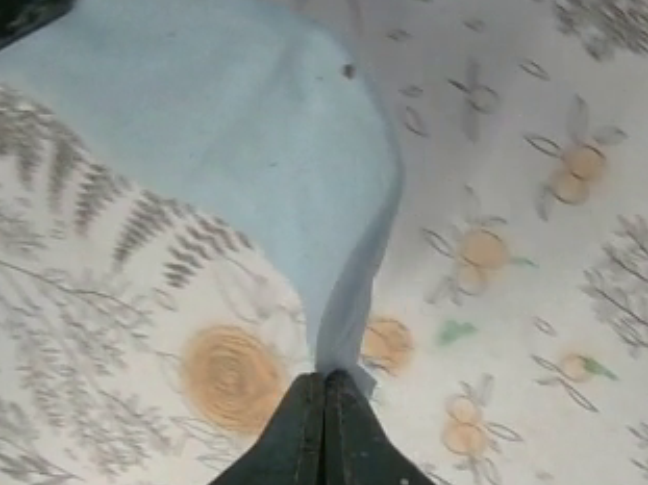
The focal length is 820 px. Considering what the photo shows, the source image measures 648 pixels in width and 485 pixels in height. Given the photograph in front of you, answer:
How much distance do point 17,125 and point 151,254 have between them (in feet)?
0.213

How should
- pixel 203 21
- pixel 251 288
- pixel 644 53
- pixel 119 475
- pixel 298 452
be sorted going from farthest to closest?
pixel 119 475, pixel 251 288, pixel 644 53, pixel 203 21, pixel 298 452

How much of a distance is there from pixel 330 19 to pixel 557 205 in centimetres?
8.1

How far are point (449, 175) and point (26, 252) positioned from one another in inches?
6.23

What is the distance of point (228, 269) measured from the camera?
26.5 cm

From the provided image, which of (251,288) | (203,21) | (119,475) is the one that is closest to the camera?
(203,21)

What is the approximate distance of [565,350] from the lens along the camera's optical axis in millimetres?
230

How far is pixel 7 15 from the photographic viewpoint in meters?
0.134

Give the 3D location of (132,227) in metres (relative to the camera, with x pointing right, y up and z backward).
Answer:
(-0.064, 0.005, -0.275)

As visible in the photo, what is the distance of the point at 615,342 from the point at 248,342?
115 millimetres

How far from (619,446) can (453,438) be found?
0.049m

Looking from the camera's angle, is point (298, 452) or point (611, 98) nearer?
point (298, 452)

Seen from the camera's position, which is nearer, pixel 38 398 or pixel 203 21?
pixel 203 21

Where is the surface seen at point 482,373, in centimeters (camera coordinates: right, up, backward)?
(4.7, -3.9, -24.1)

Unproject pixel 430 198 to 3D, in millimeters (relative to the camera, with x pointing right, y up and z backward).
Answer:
(30, 12, -234)

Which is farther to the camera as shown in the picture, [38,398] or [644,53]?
[38,398]

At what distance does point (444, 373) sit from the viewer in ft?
0.806

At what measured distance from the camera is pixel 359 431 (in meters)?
0.108

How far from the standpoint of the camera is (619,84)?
0.208m

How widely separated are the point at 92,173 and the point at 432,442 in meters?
0.142

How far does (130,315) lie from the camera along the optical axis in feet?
0.934

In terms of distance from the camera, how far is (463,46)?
0.723 feet

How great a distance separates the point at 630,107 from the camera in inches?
8.20
